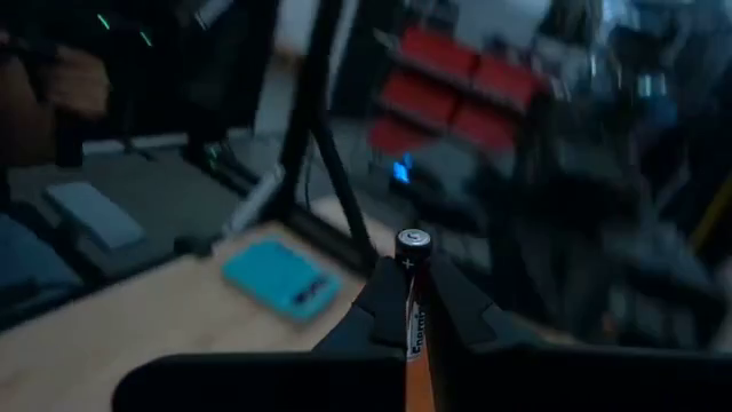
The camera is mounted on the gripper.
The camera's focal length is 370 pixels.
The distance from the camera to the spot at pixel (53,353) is 374 mm.
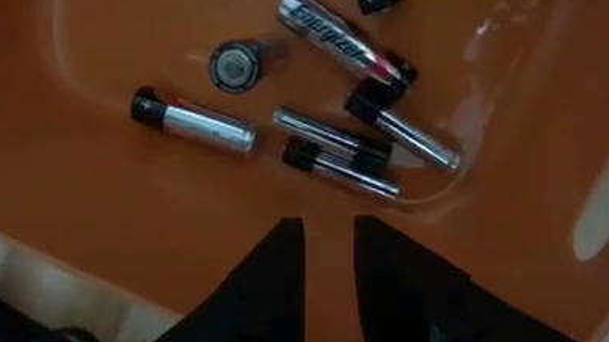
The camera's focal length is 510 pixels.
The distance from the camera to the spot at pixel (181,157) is 190 mm.
